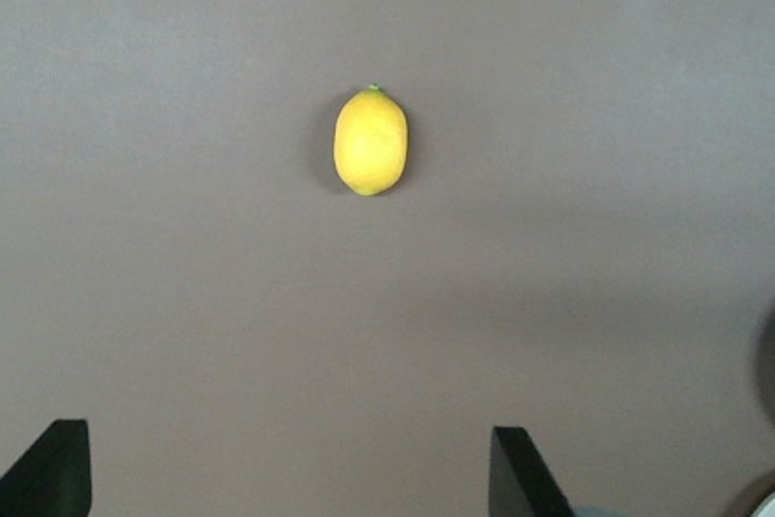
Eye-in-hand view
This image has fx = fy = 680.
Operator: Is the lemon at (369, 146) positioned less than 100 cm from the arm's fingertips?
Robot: Yes
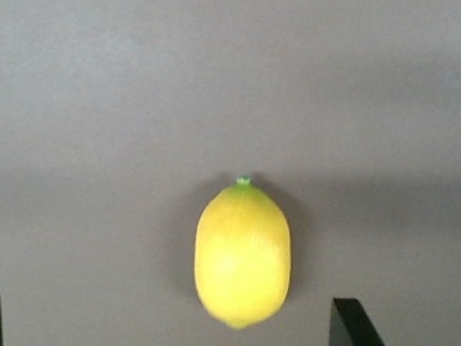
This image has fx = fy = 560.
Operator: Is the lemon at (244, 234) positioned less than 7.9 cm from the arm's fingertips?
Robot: No
